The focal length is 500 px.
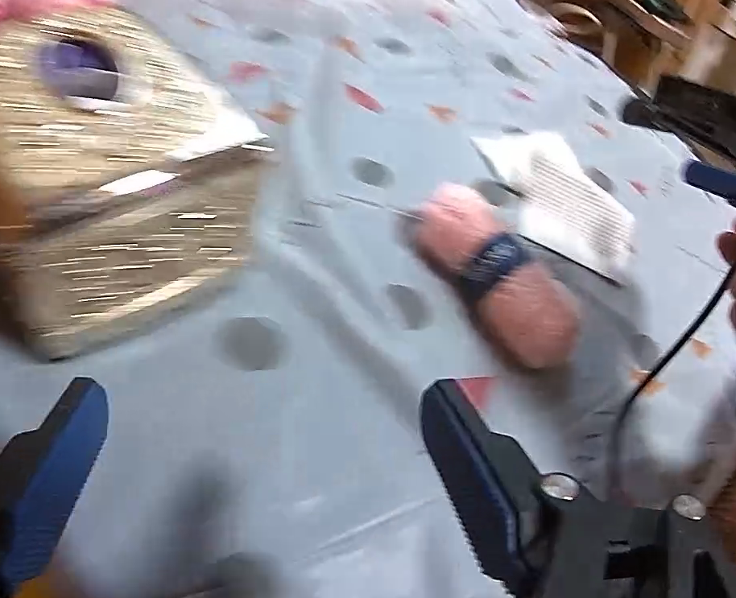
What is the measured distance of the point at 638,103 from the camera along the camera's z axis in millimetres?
263

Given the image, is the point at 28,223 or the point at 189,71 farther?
the point at 189,71

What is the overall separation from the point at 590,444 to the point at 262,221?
242mm

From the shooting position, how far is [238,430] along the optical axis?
0.219m

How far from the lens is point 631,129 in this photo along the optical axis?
1.789ft

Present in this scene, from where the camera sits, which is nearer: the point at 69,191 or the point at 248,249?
the point at 69,191

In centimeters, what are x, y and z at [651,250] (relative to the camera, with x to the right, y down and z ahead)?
(26.5, -3.6, 40.3)

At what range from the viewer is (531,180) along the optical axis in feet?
1.245

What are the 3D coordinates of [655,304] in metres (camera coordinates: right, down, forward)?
(0.238, 0.010, 0.358)

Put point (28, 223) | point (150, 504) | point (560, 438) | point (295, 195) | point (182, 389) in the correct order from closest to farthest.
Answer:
point (28, 223) < point (150, 504) < point (182, 389) < point (560, 438) < point (295, 195)

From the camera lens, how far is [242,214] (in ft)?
0.699

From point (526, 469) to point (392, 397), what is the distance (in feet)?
0.547

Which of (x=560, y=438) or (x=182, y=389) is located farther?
(x=560, y=438)

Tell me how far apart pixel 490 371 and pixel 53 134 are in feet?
0.825

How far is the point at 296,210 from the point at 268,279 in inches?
2.26

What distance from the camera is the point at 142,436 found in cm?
20.2

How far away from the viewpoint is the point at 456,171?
1.259 ft

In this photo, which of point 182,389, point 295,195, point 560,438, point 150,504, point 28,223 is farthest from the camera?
point 295,195

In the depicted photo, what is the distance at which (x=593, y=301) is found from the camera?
339mm

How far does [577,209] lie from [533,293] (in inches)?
5.59

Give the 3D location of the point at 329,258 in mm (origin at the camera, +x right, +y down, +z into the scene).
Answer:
(-22, -24, 290)

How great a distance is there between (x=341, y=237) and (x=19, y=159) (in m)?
0.194

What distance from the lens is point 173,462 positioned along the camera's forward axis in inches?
7.87
